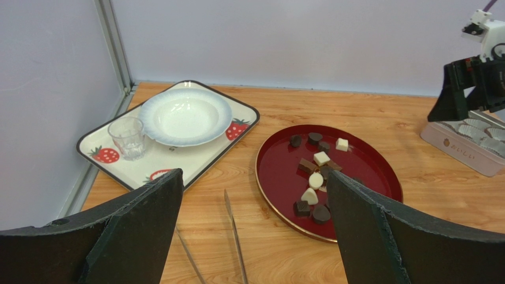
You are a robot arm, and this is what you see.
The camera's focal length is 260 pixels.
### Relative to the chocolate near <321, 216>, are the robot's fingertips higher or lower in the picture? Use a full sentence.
The robot's fingertips are higher in the picture.

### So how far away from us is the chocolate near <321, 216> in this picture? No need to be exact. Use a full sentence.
Measured from the camera, the chocolate near <321, 216> is 18 in away.

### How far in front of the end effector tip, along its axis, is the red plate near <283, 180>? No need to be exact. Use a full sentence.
The forward distance from the fingertips along the approach axis to the red plate is 8 in.

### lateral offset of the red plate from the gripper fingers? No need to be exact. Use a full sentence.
The left/right displacement of the red plate relative to the tool tip is 2 in to the right.

